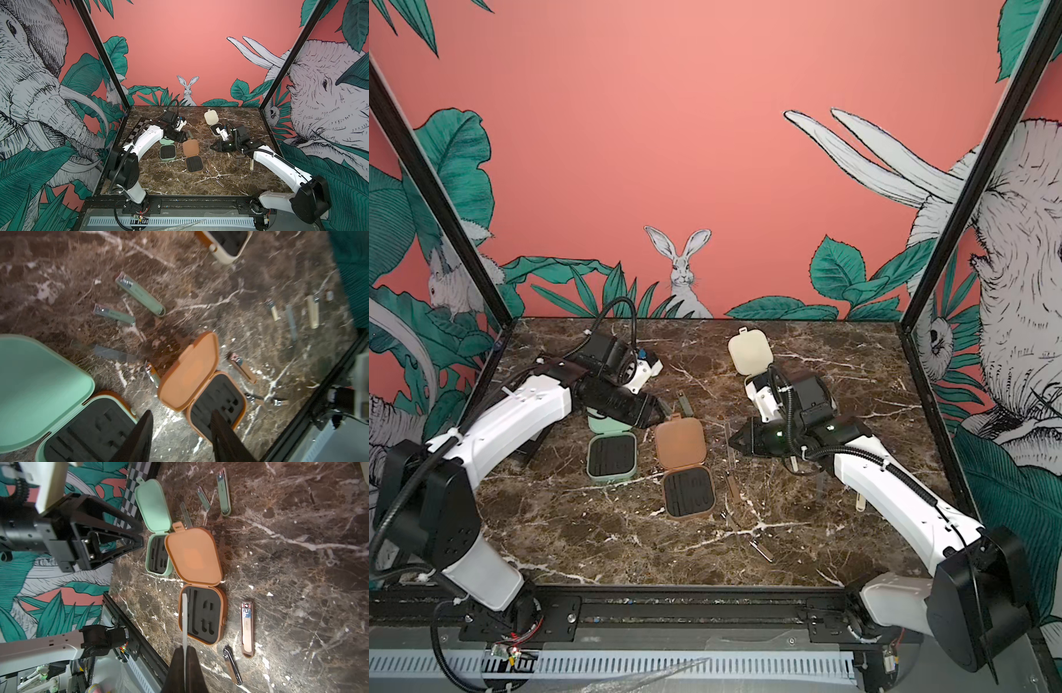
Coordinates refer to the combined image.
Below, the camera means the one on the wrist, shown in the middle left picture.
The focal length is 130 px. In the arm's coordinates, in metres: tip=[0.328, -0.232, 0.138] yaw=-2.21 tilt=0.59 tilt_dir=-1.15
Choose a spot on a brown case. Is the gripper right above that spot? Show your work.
Brown case: pixel (189, 371)
Going straight down, the gripper lands at: (165, 391)
Offset right in the picture ≈ 0.035 m
Offset up in the picture ≈ 0.018 m
Picture right, in the arm's axes = (cos(yaw), sin(yaw)) = (cos(-2.21), sin(-2.21)) = (-0.597, -0.803)
Picture up, in the arm's axes = (-sin(yaw), cos(yaw)) = (0.803, -0.597)
Move = offset right × picture right + offset up × picture up = 0.035 × (-0.597, -0.803) + 0.018 × (0.803, -0.597) = (-0.006, -0.039) m
New position = tip + move = (0.328, -0.232) + (-0.006, -0.039) = (0.322, -0.271) m
Length of the move = √((-0.006)² + (-0.039)²) = 0.039 m
Lined up (within 0.02 m)? 0.039 ≥ 0.02, so no
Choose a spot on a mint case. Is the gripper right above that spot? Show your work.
Mint case: pixel (40, 391)
Going straight down, the gripper lands at: (165, 391)
Offset right in the picture ≈ -0.128 m
Offset up in the picture ≈ 0.005 m
Picture right, in the arm's axes = (cos(yaw), sin(yaw)) = (cos(-2.21), sin(-2.21)) = (-0.597, -0.803)
Picture up, in the arm's axes = (-sin(yaw), cos(yaw)) = (0.803, -0.597)
Move = offset right × picture right + offset up × picture up = -0.128 × (-0.597, -0.803) + 0.005 × (0.803, -0.597) = (0.080, 0.100) m
New position = tip + move = (0.328, -0.232) + (0.080, 0.100) = (0.408, -0.132) m
Length of the move = √(0.080² + 0.100²) = 0.128 m
Lined up (within 0.02 m)? 0.128 ≥ 0.02, so no
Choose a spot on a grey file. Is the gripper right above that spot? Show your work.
Grey file: pixel (291, 321)
Going straight down, the gripper lands at: (165, 391)
Offset right in the picture ≈ 0.350 m
Offset up in the picture ≈ 0.113 m
Picture right, in the arm's axes = (cos(yaw), sin(yaw)) = (cos(-2.21), sin(-2.21)) = (-0.597, -0.803)
Picture up, in the arm's axes = (-sin(yaw), cos(yaw)) = (0.803, -0.597)
Move = offset right × picture right + offset up × picture up = 0.350 × (-0.597, -0.803) + 0.113 × (0.803, -0.597) = (-0.118, -0.349) m
New position = tip + move = (0.328, -0.232) + (-0.118, -0.349) = (0.210, -0.581) m
Length of the move = √((-0.118)² + (-0.349)²) = 0.368 m
Lined up (within 0.02 m)? 0.368 ≥ 0.02, so no
